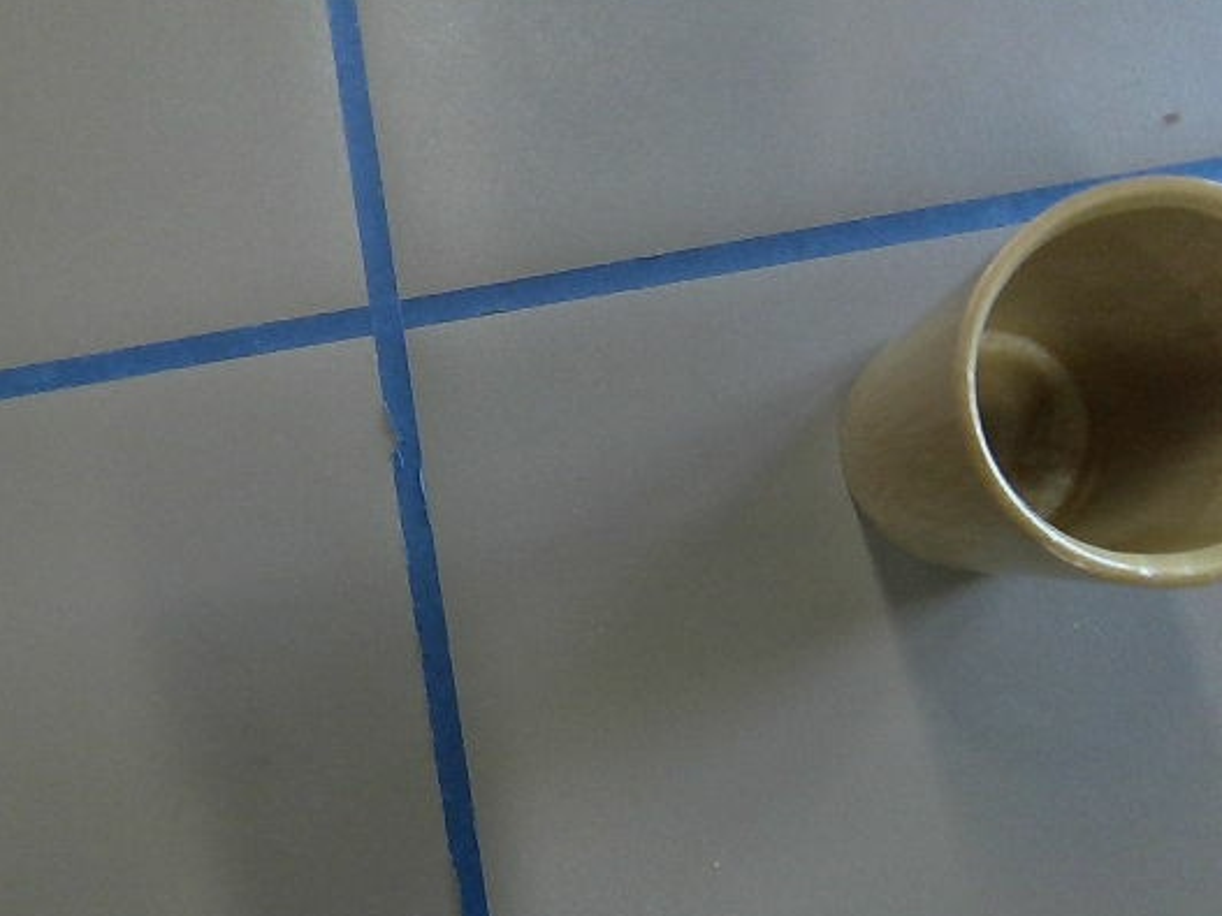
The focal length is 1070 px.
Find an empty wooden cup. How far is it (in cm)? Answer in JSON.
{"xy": [1109, 395], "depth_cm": 31.5}
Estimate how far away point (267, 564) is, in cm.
35.7
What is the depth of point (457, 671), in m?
0.351
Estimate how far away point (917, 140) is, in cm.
34.8
